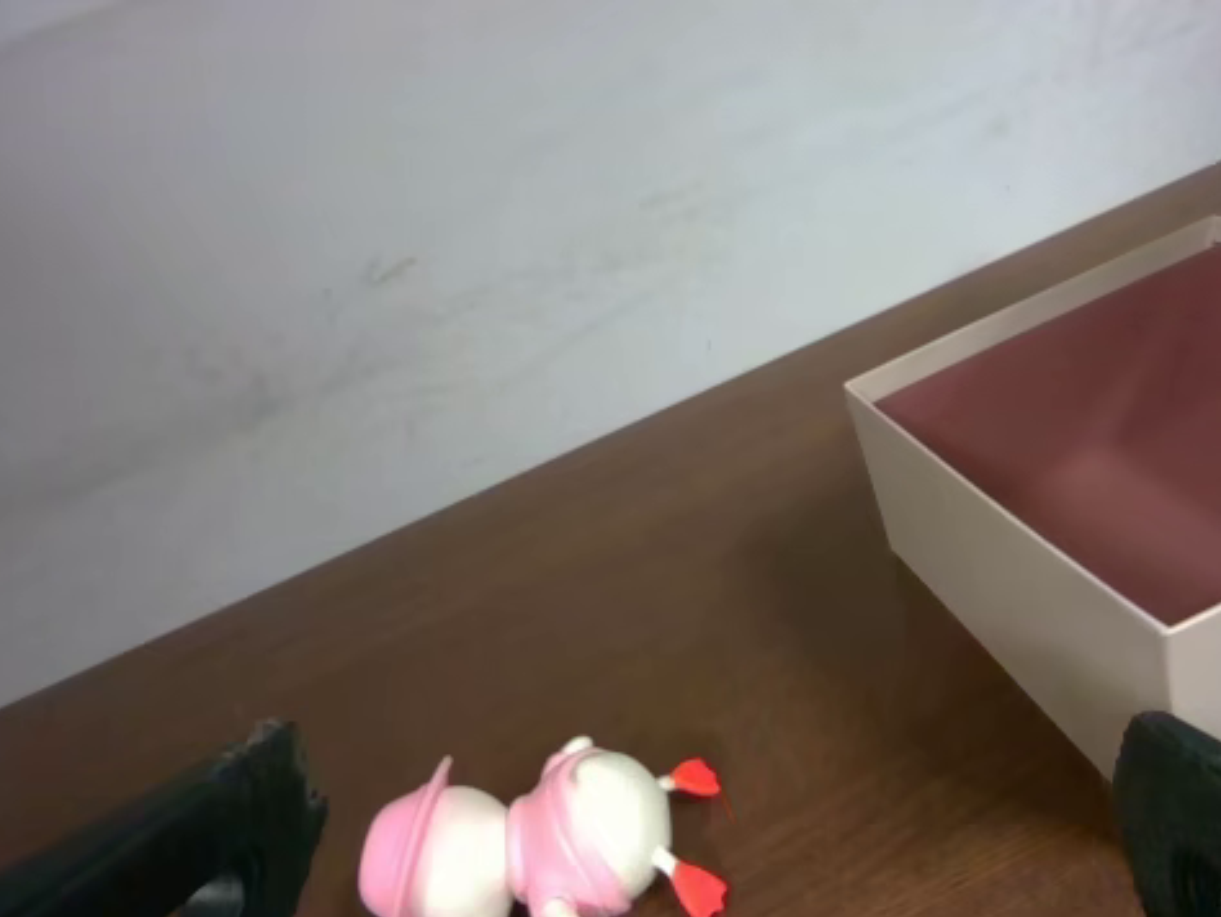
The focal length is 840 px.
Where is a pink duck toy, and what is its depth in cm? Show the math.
Pixel: (562, 853)
Opposite edges: (366, 836), (667, 830)
Size in the image = √((667 − 366)² + (836 − 830)²) = 301 px
Physical size ≈ 10.3 cm
Distance = focal length × physical size ÷ size in the image = 840 × 10.3 ÷ 301 = 28.7 cm
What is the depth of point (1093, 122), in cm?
65.1
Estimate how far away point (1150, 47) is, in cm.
64.0
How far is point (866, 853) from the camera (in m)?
0.274
